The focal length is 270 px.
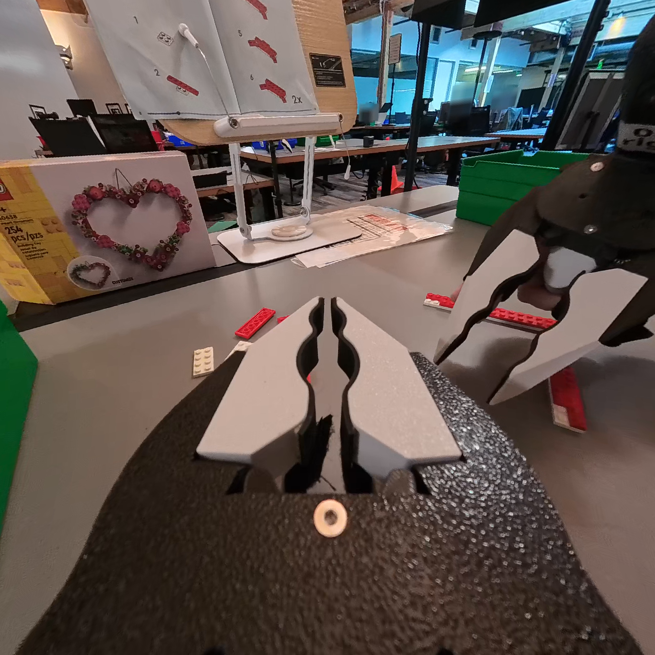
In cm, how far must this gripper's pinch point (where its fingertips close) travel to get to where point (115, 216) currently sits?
30.8

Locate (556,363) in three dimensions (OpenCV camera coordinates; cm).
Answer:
(13.0, 2.1, 15.6)

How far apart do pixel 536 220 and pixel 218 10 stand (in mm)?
403

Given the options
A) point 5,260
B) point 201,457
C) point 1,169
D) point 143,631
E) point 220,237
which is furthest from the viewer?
point 220,237

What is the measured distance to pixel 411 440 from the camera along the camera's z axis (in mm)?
67

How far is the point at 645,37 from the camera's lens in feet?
0.335

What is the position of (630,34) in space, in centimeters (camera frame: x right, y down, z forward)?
(485.4, -467.9, 439.6)

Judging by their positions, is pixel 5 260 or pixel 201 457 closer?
pixel 201 457

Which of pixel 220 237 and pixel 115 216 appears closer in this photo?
pixel 115 216

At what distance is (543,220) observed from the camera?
0.175 meters

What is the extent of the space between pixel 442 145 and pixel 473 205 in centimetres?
220.7

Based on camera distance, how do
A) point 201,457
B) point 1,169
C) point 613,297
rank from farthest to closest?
point 1,169
point 613,297
point 201,457

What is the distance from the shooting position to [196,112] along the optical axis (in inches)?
12.22

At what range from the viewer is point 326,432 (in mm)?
187

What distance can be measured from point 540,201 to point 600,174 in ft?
0.103

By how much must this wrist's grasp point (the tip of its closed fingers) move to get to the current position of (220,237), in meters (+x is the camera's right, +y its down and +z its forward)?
(-0.189, -0.143, 0.332)

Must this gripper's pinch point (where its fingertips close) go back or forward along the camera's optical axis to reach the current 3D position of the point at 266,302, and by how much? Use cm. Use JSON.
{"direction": "forward", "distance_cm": 16.9}

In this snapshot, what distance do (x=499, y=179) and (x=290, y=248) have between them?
1.214 feet

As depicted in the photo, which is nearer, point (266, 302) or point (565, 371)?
point (565, 371)

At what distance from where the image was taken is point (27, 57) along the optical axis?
15.122 feet

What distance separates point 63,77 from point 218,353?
312.40 inches

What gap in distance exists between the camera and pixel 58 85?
490.4cm

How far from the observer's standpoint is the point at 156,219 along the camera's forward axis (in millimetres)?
332

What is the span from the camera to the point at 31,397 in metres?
0.216

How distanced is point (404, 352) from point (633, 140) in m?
0.181

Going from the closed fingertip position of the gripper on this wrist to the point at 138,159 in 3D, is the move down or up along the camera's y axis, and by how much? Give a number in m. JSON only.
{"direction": "up", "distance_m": 0.166}

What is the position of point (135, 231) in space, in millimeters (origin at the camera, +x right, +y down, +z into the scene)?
(-229, -114, 327)
